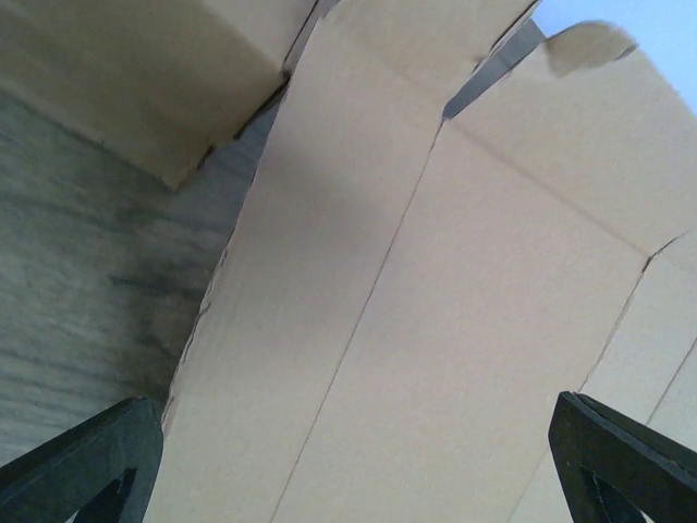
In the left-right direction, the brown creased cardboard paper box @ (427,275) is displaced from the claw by 1.2 inches right.
